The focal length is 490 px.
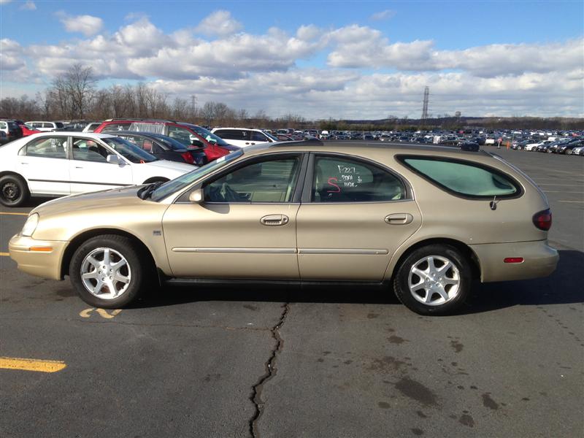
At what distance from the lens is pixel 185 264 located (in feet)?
14.6

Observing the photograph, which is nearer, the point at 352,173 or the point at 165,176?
the point at 352,173

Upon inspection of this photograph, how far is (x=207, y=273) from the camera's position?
4.46 meters

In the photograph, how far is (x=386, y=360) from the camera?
3.67 m

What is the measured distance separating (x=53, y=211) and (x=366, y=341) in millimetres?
3153

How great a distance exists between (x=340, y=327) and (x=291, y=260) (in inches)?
28.4

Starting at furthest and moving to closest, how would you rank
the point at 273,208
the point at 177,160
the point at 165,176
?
the point at 177,160, the point at 165,176, the point at 273,208

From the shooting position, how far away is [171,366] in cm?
352

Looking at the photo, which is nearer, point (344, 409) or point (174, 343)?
point (344, 409)

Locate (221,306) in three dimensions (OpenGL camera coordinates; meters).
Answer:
(-0.68, -0.85, -4.70)

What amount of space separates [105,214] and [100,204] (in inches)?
8.1

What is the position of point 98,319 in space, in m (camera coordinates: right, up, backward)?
(-1.74, -0.90, -4.37)

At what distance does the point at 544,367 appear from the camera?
3.59 meters

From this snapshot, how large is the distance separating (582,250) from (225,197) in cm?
551

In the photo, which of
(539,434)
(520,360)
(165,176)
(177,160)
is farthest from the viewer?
(177,160)

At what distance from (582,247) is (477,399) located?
17.1 ft

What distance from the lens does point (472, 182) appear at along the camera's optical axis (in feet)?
14.8

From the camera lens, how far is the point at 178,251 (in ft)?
14.5

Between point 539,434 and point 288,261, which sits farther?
point 288,261

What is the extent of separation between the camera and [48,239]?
4.54 metres

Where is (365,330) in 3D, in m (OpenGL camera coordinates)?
(0.63, -0.96, -4.19)

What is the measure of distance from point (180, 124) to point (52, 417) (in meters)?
13.3

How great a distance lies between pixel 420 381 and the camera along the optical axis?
3.36 metres
